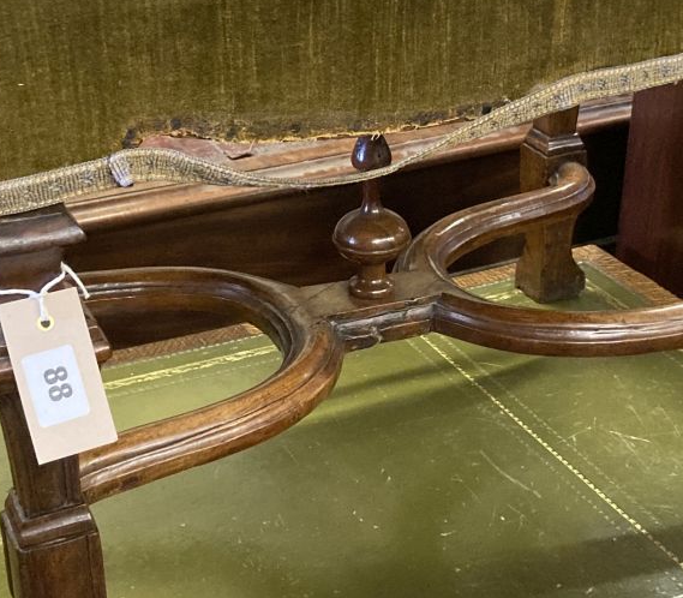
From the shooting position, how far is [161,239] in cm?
132

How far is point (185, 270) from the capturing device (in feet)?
3.27

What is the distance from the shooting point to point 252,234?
1.36 metres

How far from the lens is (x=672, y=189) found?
1370 millimetres

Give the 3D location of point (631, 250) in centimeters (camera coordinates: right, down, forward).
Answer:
(35, -6, 147)

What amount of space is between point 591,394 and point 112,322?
20.2 inches

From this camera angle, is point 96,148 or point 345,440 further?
point 345,440

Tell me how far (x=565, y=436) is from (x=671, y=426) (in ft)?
0.32

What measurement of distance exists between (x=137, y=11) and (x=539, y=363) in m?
0.71

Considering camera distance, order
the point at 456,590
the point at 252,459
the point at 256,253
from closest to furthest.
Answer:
the point at 456,590 → the point at 252,459 → the point at 256,253

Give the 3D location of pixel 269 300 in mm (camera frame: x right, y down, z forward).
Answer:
(-54, 1, 946)

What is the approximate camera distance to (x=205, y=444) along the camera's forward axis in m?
0.76

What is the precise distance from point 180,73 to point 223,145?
75 cm

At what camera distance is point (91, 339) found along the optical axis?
26.4 inches

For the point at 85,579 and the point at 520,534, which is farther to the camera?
the point at 520,534

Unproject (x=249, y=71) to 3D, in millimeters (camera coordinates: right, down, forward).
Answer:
(-47, -115, 629)

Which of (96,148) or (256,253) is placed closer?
(96,148)

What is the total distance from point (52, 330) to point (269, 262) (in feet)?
2.44

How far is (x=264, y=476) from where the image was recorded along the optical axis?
3.47ft

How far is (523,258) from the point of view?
1314 millimetres

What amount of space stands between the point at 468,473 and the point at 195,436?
0.35 m

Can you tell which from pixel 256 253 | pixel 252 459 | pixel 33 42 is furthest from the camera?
pixel 256 253

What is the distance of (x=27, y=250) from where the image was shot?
2.06 ft
